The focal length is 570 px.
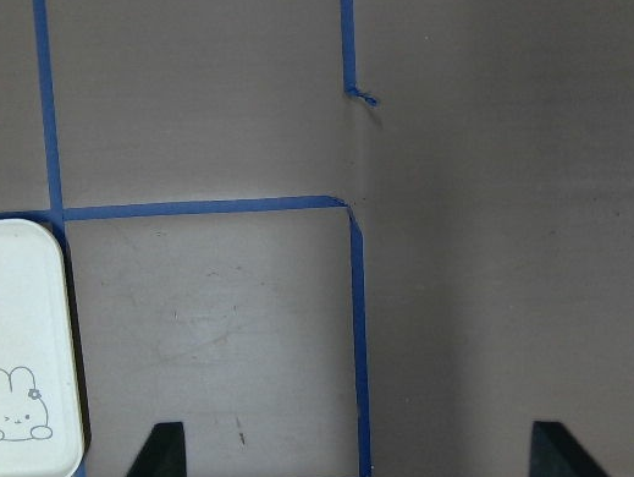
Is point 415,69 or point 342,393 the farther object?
point 342,393

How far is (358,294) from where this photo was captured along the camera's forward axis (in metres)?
0.47

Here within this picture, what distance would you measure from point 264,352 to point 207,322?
5.4 centimetres

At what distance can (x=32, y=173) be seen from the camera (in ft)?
1.49

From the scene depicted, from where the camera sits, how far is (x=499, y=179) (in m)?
0.45

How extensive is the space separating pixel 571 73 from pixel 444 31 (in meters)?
0.11

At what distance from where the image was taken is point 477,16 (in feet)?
1.44

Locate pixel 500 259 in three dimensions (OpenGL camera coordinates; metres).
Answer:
(0.149, -0.017, -0.461)

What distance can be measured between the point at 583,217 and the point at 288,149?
0.24 metres

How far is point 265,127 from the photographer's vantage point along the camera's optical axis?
1.474ft

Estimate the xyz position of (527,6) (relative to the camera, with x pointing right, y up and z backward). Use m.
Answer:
(0.164, 0.181, -0.438)

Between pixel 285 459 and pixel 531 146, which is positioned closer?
pixel 531 146

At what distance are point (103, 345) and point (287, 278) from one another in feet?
0.53

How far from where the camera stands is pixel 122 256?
0.46m

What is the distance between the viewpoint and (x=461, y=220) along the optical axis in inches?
18.00

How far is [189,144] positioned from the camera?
0.45 meters

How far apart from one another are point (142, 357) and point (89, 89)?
8.66 inches

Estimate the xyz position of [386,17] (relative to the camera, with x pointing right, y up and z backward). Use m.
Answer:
(0.054, 0.172, -0.439)

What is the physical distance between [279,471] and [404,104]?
32.1 centimetres

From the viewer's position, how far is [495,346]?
1.538 feet
